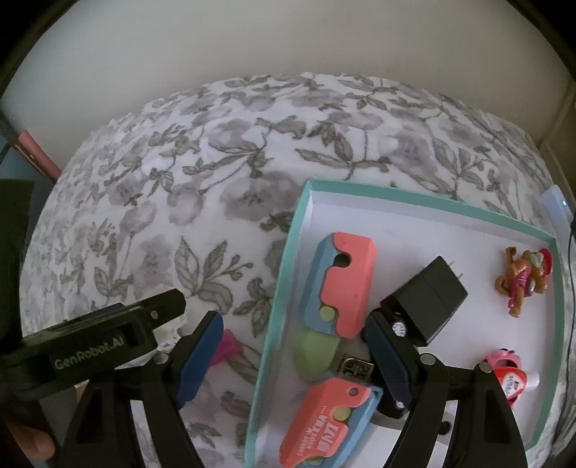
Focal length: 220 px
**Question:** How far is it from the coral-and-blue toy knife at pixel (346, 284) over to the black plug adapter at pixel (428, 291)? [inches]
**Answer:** ~2.2 inches

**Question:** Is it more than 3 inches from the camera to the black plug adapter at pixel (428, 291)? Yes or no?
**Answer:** yes

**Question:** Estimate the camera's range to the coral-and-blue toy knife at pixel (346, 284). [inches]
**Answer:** ~5.5 inches

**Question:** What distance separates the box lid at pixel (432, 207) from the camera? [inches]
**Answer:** ~6.0 inches

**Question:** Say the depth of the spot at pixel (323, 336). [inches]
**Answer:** ~5.3 inches

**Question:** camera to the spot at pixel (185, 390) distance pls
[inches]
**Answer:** ~2.5 inches

